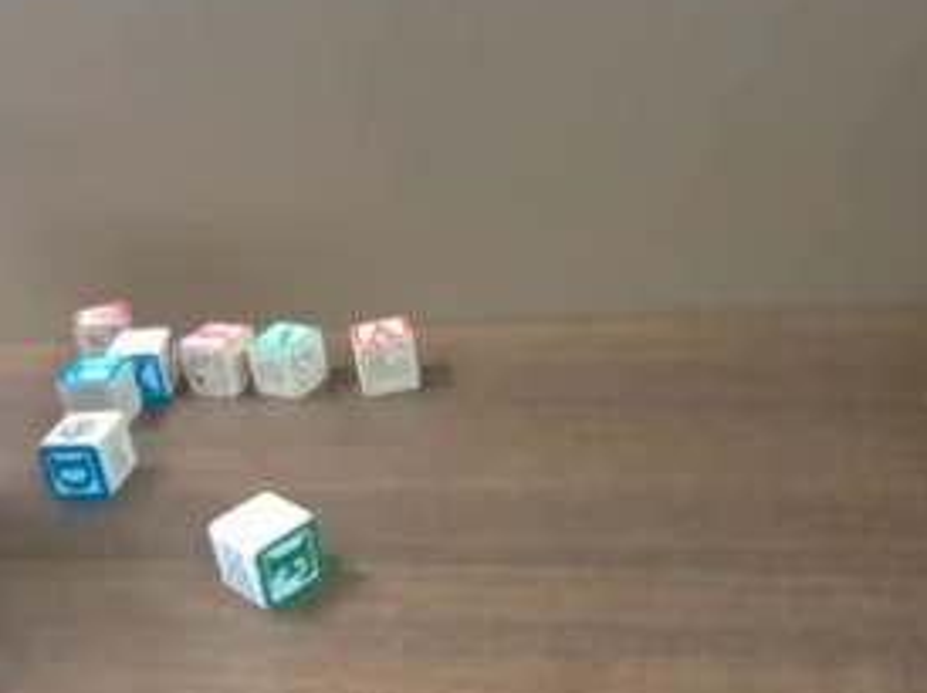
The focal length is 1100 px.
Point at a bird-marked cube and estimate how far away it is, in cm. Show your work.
Pixel: (265, 542)
Edge pixels: (243, 504), (297, 601)
Apparent size = sqrt((297 - 243)^2 + (601 - 504)^2) = 111 px
Actual size ≈ 4.4 cm
Depth = focal length * actual size / apparent size = 1100 * 4.4 / 111 = 43.6 cm
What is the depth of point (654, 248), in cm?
62.6
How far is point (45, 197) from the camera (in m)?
0.656
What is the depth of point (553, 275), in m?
0.641
